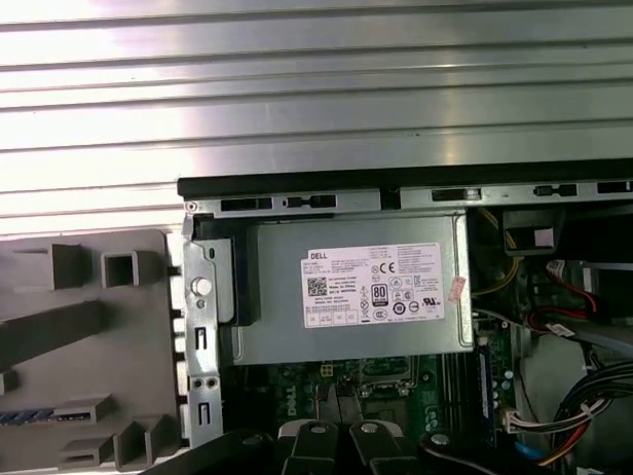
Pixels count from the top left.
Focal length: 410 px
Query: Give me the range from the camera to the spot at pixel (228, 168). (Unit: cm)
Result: About 38.3 cm.
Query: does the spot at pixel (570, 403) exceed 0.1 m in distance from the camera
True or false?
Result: true
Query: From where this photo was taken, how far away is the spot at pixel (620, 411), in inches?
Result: Roughly 15.1 in from the viewpoint.
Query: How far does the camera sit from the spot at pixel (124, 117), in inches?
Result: I'd estimate 15.0 in.
